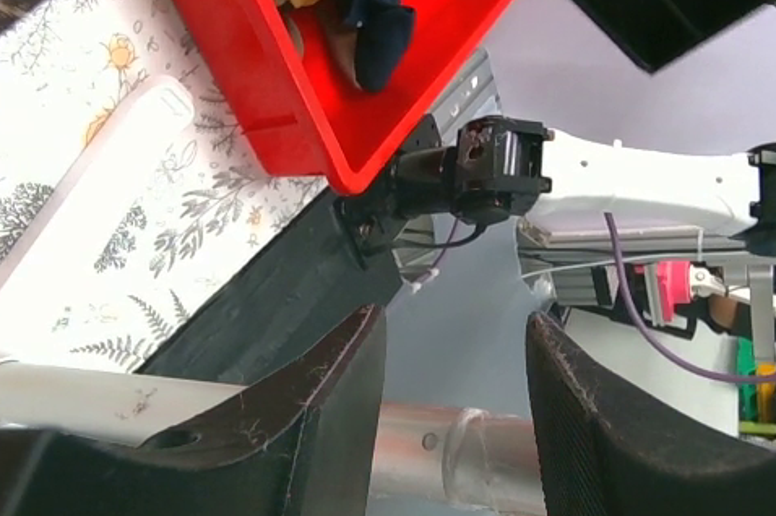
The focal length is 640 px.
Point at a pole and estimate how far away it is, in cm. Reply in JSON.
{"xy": [439, 458], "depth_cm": 14.8}
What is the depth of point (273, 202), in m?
0.47
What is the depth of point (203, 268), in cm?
40.6
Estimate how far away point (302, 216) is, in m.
0.50
